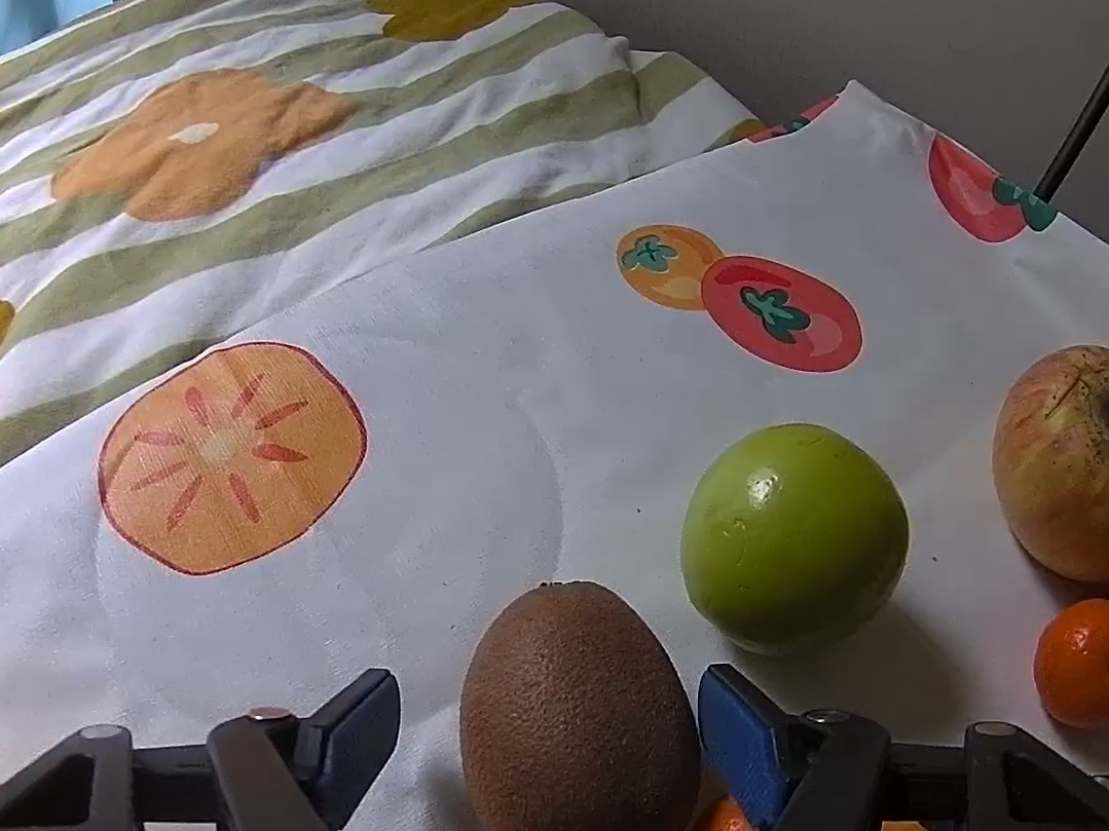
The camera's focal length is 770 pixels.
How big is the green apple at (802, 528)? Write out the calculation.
Real size ~ 5.4 cm
Endpoints: (715, 628), (868, 453)
Apparent size = sqrt((868 - 715)**2 + (628 - 453)**2) = 232 px
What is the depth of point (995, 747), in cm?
8.7
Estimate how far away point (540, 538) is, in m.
0.205
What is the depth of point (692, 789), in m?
0.145
